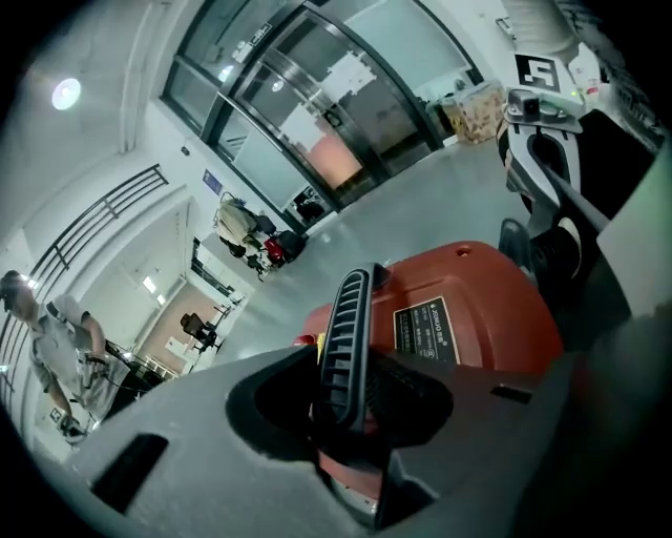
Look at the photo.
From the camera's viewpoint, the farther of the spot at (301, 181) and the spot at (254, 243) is the spot at (254, 243).
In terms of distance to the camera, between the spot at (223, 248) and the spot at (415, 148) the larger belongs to the spot at (223, 248).
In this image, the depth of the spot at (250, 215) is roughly 2.26 metres.
